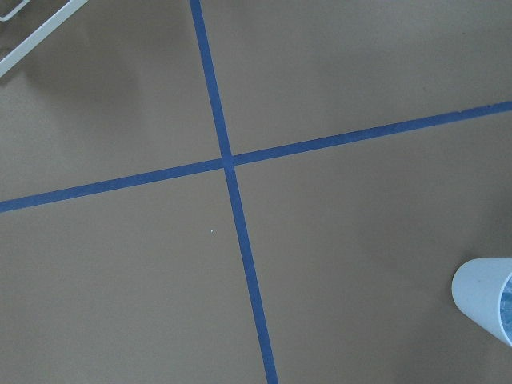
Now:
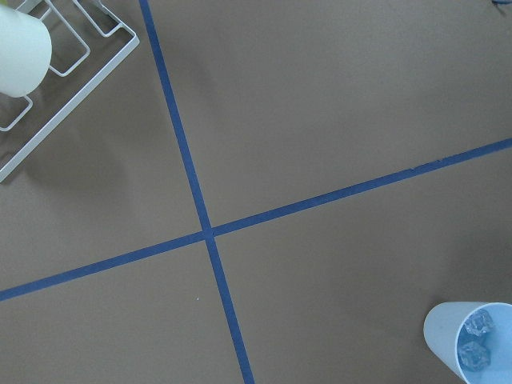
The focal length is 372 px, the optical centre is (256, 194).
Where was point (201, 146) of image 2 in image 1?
[227, 63]
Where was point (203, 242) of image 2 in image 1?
[222, 170]
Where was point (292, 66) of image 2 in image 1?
out of view
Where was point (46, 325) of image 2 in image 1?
[41, 244]
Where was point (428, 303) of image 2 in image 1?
[459, 258]
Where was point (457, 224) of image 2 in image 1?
[500, 177]
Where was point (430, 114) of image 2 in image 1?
[486, 52]
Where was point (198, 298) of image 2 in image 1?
[211, 231]
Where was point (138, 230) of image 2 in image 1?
[150, 151]
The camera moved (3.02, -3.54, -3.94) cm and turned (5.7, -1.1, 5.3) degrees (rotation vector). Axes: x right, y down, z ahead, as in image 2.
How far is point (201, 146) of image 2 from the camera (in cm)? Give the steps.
Match in image 1: (227, 63)
Lens distortion: small
Corrected for the turn = (227, 63) rotated by (-5.7, 1.1, -5.3) degrees = (225, 106)
Disparity in y = 106 − 146 = -40 px
Pixels from centre = 106 − 194 = -88 px
Depth = (focal length × move down − pixels from centre × move ahead) ÷ disparity = (372 × (-3.54) − (-88) × (-3.94)) ÷ (-40) = (-1316.88 − 346.72) ÷ (-40) = -1663.6 ÷ (-40) = 41.6 cm
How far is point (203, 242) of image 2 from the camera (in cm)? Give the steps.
Match in image 1: (222, 170)
Lens distortion: small
Corrected for the turn = (222, 170) rotated by (-5.7, 1.1, -5.3) degrees = (229, 210)
Disparity in y = 210 − 242 = -32 px
Pixels from centre = 210 − 194 = 16 px
Depth = (focal length × move down − pixels from centre × move ahead) ÷ disparity = (372 × (-3.54) − 16 × (-3.94)) ÷ (-32) = (-1316.88 − (-63.04)) ÷ (-32) = -1253.84 ÷ (-32) = 39.2 cm
